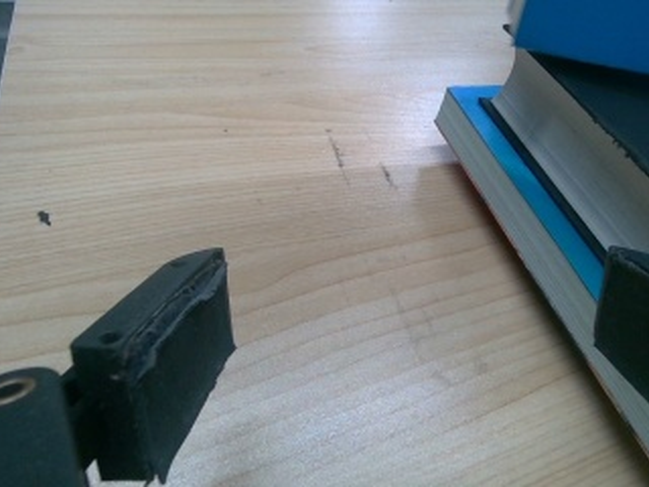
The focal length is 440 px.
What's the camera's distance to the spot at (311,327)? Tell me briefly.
The spot at (311,327) sits about 6.5 inches away.
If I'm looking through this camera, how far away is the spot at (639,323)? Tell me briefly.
That's 3.0 inches.
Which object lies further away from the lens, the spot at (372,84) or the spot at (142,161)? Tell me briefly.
The spot at (372,84) sits farther back.
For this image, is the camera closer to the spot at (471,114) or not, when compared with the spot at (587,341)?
No
